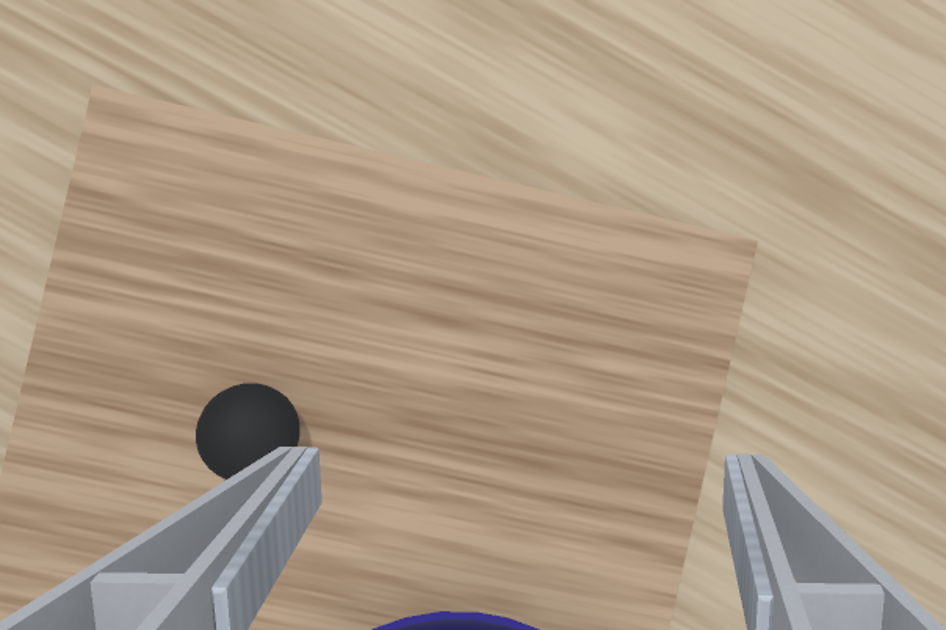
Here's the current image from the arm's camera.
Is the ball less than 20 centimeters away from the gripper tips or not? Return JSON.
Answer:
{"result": false}
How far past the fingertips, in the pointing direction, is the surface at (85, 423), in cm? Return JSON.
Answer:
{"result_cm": 29.0}
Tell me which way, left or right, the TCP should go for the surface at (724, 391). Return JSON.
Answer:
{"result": "right"}
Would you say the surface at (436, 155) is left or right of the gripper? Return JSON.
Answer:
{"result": "left"}
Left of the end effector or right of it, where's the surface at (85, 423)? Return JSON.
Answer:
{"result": "left"}
